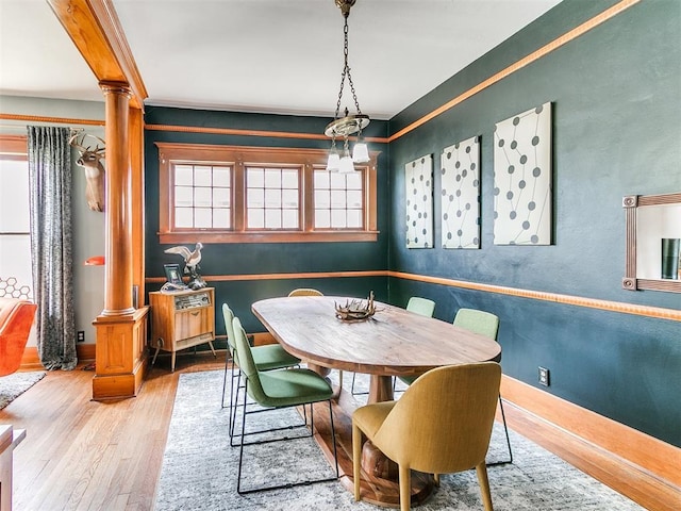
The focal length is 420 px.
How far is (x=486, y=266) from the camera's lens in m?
3.63

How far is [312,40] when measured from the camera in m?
3.29

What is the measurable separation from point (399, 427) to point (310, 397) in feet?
2.37

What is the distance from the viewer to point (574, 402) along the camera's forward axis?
2758 mm

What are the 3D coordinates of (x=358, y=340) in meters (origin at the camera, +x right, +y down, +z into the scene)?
(0.09, 0.45, 2.21)

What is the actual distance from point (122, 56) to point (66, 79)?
48.3 inches

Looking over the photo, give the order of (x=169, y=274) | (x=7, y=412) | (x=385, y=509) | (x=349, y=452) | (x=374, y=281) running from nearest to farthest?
1. (x=385, y=509)
2. (x=349, y=452)
3. (x=7, y=412)
4. (x=169, y=274)
5. (x=374, y=281)

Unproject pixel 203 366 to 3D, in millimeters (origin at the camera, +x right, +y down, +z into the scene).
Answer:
(-1465, 1191, 4465)

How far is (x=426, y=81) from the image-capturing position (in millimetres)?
4176

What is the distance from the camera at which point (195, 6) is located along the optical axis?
9.25 ft

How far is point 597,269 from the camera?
2588 mm

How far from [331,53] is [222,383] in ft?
10.2

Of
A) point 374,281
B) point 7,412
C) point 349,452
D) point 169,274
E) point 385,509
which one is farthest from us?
point 374,281

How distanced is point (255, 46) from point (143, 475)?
3140 millimetres

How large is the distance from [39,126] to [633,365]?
18.6 feet

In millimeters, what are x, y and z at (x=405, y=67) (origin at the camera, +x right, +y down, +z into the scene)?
(602, -1728, 3834)

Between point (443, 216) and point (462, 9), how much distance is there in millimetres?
1920

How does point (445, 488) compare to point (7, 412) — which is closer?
point (445, 488)

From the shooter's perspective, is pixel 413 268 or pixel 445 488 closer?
pixel 445 488

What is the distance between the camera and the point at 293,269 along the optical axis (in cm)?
522

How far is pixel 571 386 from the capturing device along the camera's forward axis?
278cm

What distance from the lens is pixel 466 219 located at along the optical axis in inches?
152

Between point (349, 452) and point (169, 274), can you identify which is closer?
point (349, 452)
